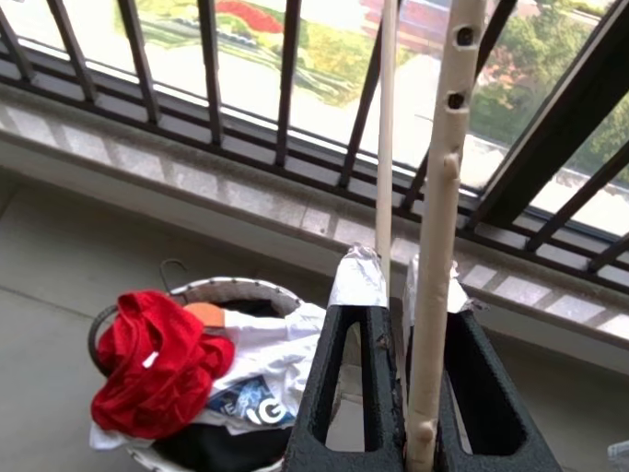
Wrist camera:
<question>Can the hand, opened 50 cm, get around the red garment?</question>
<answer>yes</answer>
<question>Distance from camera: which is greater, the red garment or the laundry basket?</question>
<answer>the laundry basket</answer>
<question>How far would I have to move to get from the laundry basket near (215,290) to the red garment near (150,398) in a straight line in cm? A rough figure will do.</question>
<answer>24 cm</answer>
